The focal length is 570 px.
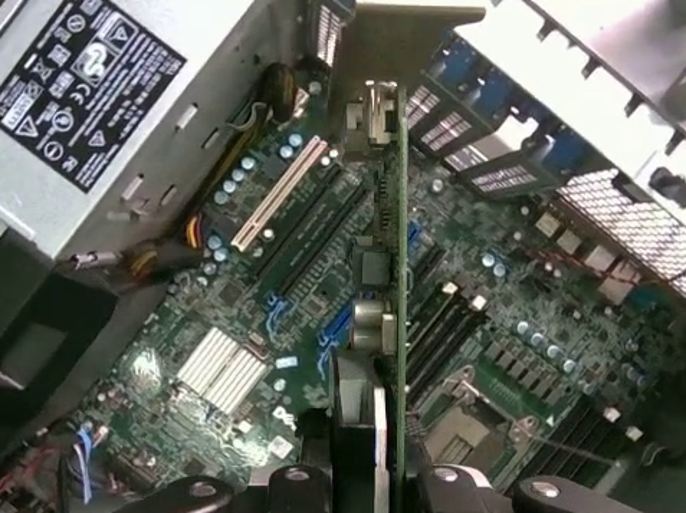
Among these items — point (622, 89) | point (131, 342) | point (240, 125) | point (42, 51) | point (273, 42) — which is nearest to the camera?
point (42, 51)

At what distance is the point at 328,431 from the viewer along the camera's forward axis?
0.429ft

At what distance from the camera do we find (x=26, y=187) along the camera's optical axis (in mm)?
213

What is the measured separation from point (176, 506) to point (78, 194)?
0.514ft

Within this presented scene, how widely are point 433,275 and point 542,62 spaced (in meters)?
0.174

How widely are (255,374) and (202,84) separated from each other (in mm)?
195

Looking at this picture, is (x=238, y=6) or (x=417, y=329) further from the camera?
(x=417, y=329)

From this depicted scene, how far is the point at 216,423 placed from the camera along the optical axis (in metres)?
0.363

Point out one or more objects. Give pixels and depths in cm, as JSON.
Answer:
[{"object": "black fan", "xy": [361, 467], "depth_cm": 11.8}, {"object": "gpu", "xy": [397, 345], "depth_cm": 12.8}]

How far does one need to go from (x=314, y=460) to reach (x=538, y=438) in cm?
30.3

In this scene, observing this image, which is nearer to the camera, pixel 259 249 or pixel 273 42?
pixel 273 42

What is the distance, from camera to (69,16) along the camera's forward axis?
0.211 meters

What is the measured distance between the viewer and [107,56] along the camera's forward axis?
21.3cm

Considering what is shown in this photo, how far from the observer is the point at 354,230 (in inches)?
14.41

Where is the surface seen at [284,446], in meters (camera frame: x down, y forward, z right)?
(0.124, 0.367, -0.039)

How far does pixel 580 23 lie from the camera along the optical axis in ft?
1.267

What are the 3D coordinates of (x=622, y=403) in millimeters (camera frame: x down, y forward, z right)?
(99, 381, 187)

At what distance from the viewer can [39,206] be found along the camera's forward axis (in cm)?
21.4
